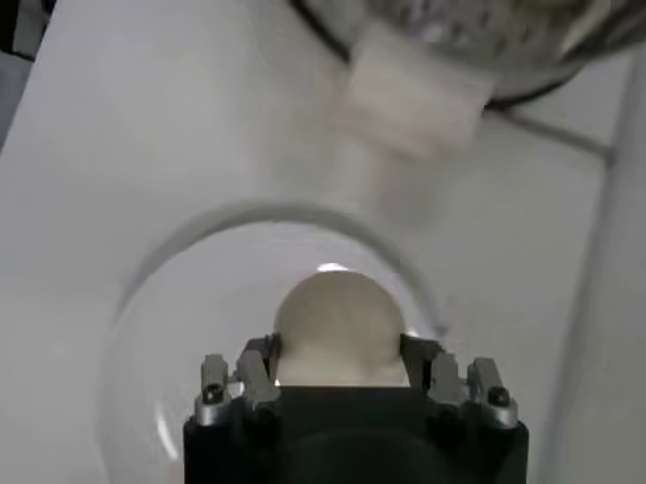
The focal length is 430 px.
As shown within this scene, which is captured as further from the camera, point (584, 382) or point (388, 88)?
point (584, 382)

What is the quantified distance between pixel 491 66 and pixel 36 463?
0.463m

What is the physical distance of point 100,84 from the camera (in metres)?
0.389

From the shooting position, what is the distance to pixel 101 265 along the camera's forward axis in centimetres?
38.3

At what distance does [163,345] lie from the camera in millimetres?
380

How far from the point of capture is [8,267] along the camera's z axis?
36.6 cm

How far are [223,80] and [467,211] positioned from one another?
283 millimetres

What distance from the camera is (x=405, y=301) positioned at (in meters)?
0.423

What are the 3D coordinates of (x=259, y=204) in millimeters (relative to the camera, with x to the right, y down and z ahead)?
(-61, -36, 415)

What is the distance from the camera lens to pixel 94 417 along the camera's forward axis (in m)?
0.354

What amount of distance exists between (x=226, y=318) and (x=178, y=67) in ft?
0.786

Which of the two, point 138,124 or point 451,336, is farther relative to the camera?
point 451,336

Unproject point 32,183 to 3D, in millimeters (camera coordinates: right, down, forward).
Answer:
(-255, -51, 373)

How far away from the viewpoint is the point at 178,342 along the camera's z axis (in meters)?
0.385

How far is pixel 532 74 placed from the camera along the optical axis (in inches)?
9.64

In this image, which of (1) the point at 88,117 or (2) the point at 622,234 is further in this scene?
(2) the point at 622,234

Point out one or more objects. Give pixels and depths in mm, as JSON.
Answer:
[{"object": "plate", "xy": [145, 329], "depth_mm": 371}]

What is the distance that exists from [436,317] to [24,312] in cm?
38.6
